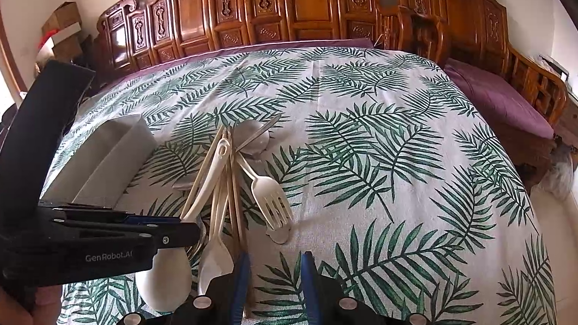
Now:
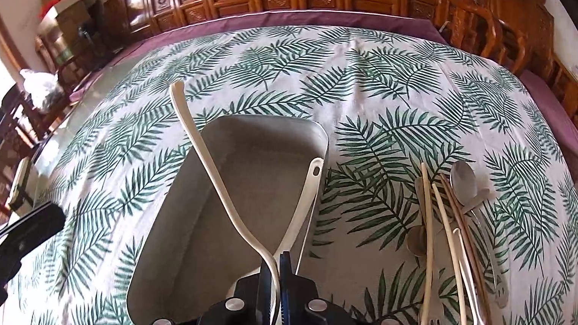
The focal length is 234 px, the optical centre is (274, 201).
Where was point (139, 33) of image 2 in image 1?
[121, 70]
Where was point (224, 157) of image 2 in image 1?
[111, 146]
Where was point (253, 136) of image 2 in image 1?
[123, 130]
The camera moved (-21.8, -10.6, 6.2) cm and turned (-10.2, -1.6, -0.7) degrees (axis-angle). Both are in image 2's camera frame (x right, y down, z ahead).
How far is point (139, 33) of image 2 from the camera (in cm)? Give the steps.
Same point in image 1: (121, 70)
Lens distortion: too large to triangulate
Estimated depth ~ 108.4 cm
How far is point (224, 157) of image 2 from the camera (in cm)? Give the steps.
Same point in image 1: (111, 146)
Lens distortion: too large to triangulate
Estimated depth ~ 24.9 cm
